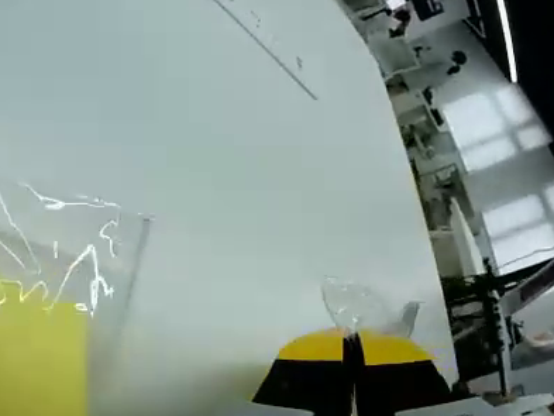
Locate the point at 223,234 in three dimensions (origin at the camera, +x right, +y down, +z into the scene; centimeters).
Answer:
(-3.1, 1.5, 16.9)

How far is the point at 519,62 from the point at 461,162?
229.7cm

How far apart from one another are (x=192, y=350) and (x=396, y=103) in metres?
4.24

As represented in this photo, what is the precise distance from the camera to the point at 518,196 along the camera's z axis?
3501 millimetres

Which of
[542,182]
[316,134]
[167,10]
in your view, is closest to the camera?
[167,10]

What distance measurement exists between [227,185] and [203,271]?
5.8cm

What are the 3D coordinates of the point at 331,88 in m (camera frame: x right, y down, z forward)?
(0.076, -0.177, 0.412)

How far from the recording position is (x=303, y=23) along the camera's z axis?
0.41 m

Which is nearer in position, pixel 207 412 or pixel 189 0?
pixel 207 412

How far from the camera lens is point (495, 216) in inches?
144.83

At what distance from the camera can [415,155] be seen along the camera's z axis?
417.7 centimetres

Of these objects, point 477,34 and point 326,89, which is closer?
point 326,89

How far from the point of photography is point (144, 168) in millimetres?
140

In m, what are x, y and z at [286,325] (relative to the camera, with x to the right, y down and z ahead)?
(0.003, 0.074, 0.180)

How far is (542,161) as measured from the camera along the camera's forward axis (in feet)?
10.96

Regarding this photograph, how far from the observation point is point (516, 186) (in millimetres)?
3551

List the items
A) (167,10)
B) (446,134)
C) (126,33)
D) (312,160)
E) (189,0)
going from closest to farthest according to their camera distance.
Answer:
(126,33), (167,10), (189,0), (312,160), (446,134)

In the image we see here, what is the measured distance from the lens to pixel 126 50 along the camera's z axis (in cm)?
14.2

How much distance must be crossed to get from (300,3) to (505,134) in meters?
5.15

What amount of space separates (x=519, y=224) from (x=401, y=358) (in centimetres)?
486.9

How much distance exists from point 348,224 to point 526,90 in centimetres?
588.9

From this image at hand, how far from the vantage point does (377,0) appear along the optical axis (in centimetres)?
187.3

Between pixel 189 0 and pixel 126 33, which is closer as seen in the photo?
pixel 126 33
